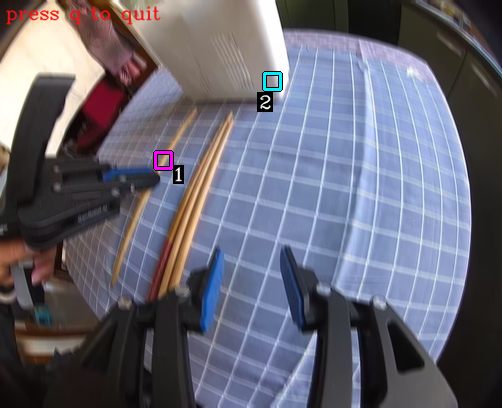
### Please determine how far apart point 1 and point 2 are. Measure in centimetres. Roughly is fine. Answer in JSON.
{"value_cm": 16}

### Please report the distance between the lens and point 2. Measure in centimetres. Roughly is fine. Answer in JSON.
{"value_cm": 17}

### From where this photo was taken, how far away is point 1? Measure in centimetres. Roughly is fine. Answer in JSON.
{"value_cm": 22}

